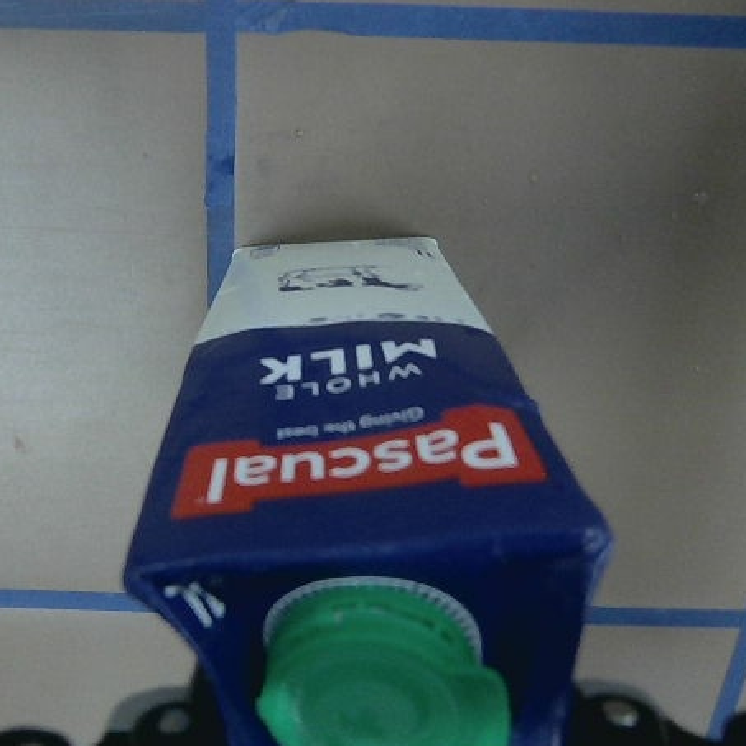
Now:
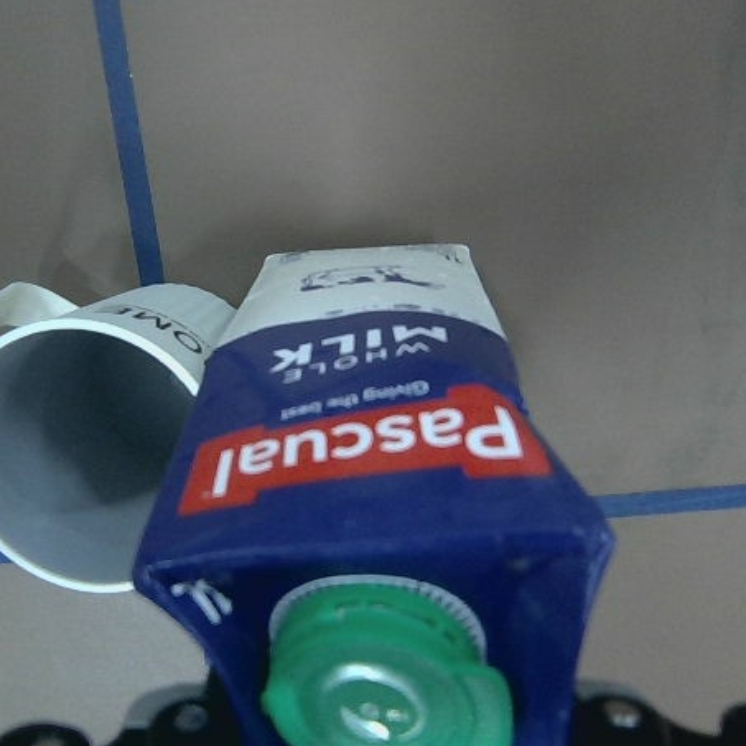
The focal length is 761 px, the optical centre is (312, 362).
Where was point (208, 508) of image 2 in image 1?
moved
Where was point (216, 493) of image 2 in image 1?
moved
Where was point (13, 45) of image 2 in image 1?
out of view
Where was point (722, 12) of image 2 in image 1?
out of view
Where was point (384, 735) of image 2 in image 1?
moved
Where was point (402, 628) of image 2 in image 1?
moved
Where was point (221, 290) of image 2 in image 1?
out of view
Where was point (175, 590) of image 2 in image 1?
moved
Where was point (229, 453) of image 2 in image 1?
moved
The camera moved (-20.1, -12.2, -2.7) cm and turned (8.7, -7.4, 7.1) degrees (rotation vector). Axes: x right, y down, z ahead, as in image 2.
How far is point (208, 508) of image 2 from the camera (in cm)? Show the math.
In image 1: it moved, so can't triangulate
Estimated depth ≈ 12.5 cm
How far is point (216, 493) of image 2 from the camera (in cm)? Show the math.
In image 1: it moved, so can't triangulate
Estimated depth ≈ 12.8 cm
